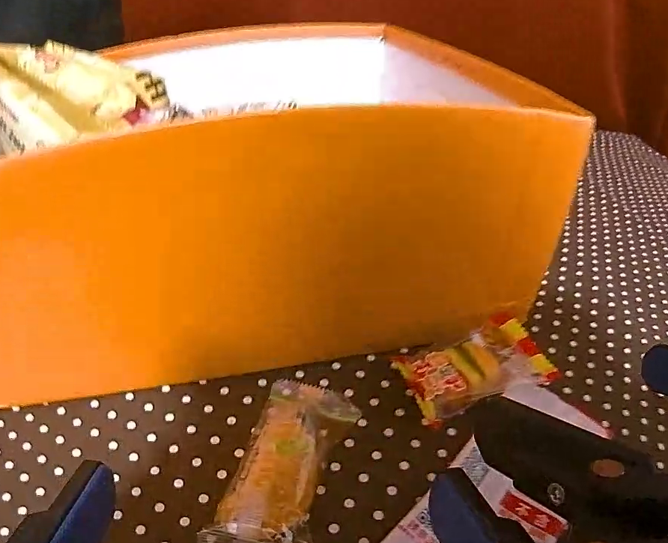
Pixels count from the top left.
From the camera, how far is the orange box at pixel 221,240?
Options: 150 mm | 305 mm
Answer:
150 mm
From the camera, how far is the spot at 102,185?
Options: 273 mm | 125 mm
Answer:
125 mm
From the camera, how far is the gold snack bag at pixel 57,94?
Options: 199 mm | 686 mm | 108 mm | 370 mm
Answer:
199 mm
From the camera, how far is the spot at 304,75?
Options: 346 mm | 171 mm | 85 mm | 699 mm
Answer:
346 mm
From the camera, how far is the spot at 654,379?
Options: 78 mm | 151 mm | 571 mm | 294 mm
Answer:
151 mm
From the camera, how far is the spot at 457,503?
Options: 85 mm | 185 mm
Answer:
85 mm
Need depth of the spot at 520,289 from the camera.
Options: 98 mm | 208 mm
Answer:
208 mm
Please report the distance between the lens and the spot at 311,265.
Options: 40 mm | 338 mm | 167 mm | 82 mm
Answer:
167 mm
